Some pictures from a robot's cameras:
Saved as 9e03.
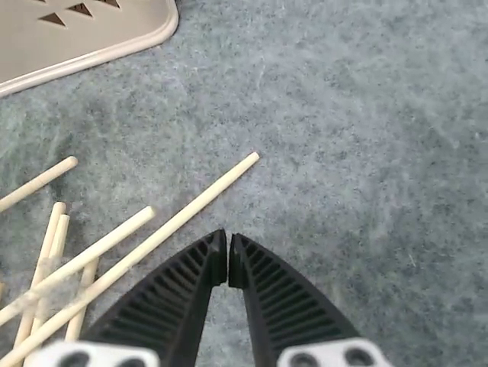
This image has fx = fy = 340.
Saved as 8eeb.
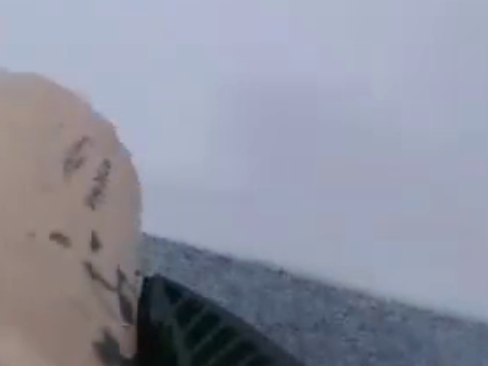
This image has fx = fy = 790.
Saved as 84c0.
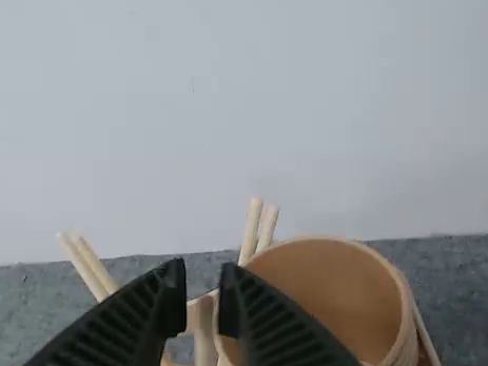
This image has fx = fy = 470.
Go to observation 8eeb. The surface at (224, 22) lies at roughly 13.3 inches from the camera.
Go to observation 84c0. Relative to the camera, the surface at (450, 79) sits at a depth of 13.6 inches.
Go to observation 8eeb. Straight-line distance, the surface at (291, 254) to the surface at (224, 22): 5.4 inches.
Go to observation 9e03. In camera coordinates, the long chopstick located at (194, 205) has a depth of 6.6 inches.
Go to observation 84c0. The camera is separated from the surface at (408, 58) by 13.4 inches.
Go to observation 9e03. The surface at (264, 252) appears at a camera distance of 4.6 inches.
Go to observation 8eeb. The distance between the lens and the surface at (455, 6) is 12.2 inches.
